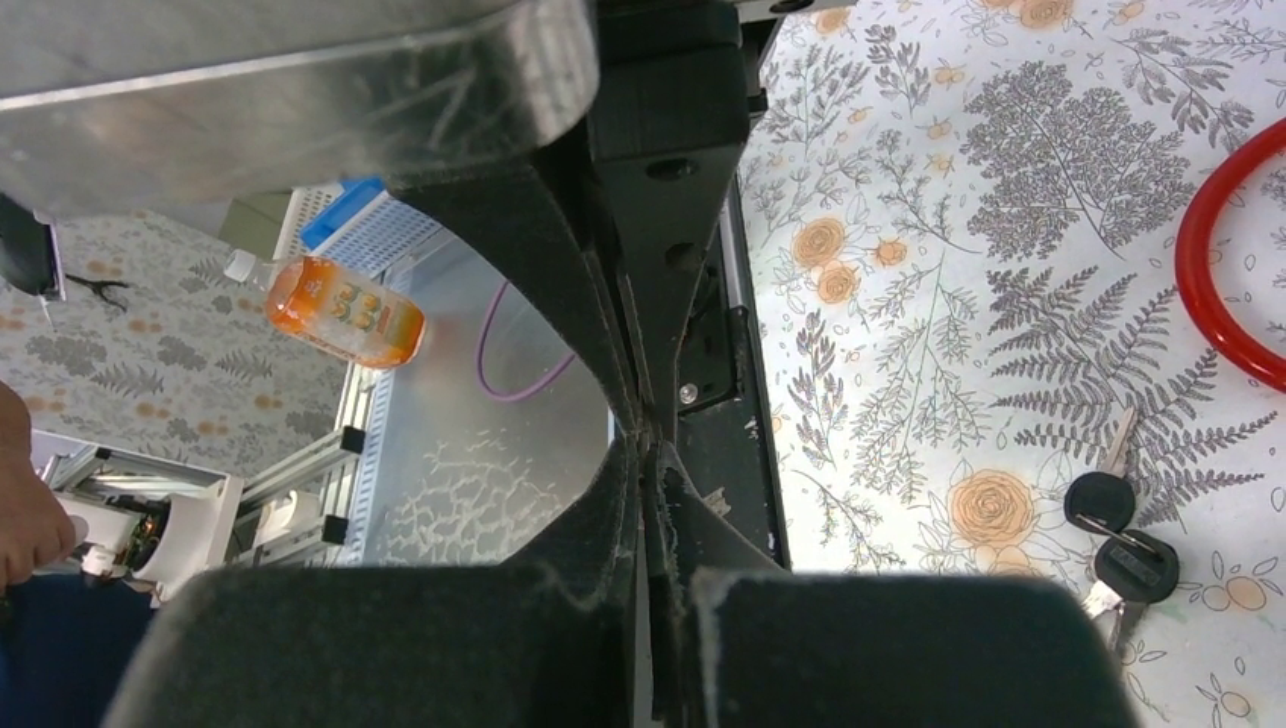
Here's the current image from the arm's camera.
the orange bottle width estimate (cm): 8.7
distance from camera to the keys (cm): 27.9
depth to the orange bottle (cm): 68.8
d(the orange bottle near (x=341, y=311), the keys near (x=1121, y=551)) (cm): 68.2
